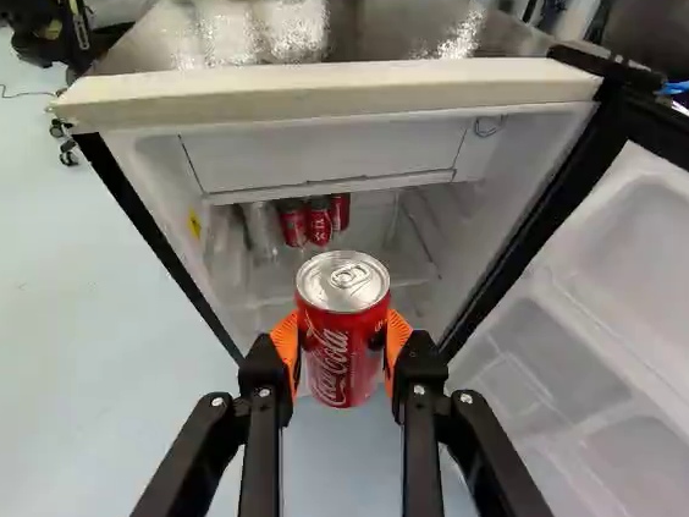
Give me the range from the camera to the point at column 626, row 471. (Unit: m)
0.283 metres.
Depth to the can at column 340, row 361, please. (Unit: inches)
Depth: 5.5 inches.
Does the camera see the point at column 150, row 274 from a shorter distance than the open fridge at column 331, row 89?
nope
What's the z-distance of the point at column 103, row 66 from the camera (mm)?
That's 241 millimetres.
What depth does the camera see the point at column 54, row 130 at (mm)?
Its depth is about 1658 millimetres.
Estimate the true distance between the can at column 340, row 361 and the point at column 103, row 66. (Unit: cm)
About 30.6 centimetres apart.
